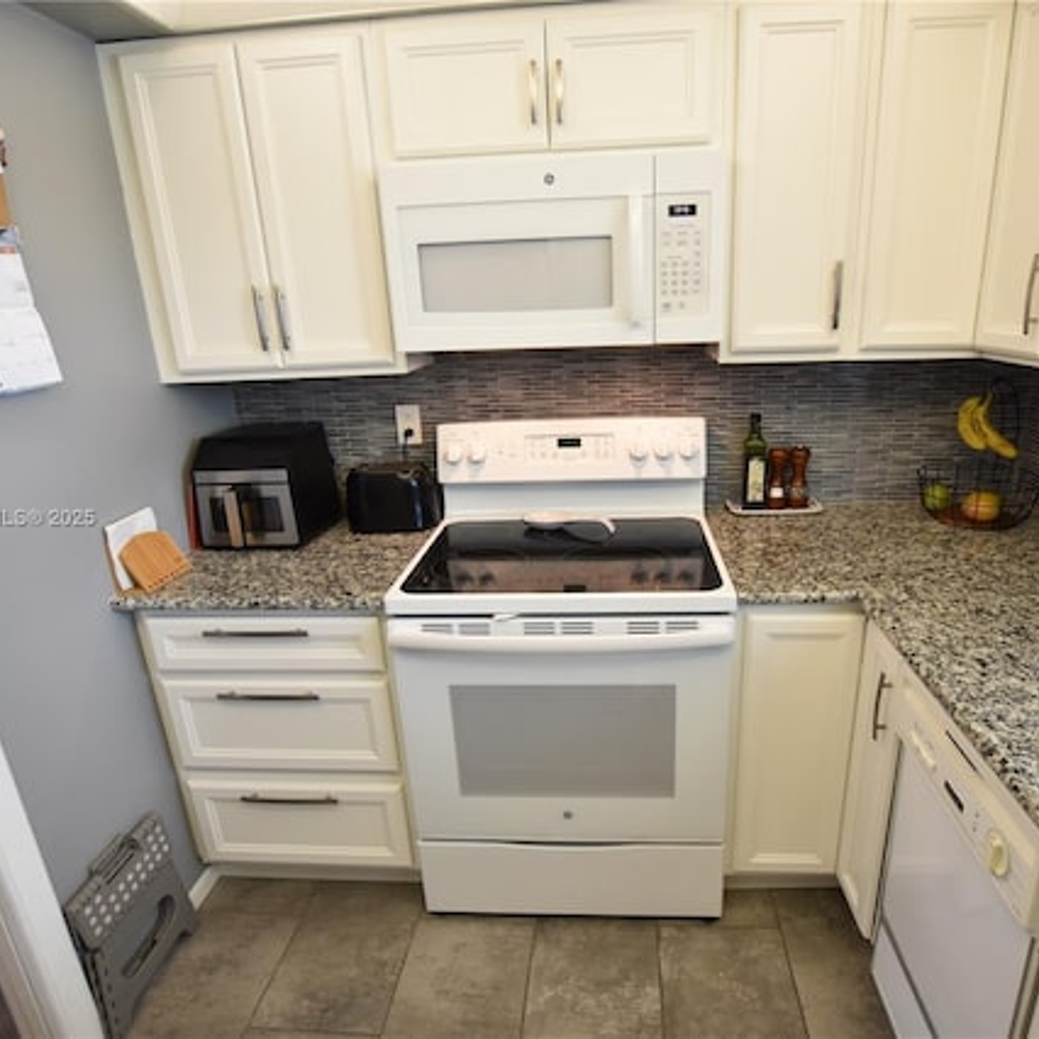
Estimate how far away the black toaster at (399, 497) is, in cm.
193.4
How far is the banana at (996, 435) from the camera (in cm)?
183.5
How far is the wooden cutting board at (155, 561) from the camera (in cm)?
168.3
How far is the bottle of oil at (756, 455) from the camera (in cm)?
198.1
